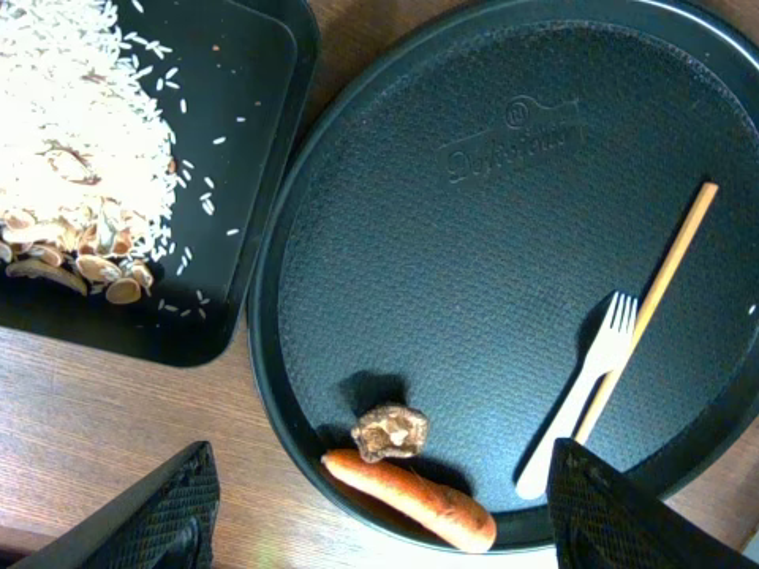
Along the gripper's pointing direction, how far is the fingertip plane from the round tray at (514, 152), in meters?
Around 0.224 meters forward.
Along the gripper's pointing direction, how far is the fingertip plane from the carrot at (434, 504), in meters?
Around 0.165 meters forward.
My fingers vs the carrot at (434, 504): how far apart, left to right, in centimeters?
3.1 centimeters right.
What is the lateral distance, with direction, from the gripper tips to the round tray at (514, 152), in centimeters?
About 7.3 centimeters right, I think.
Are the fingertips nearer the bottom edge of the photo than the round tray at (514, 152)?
Yes.
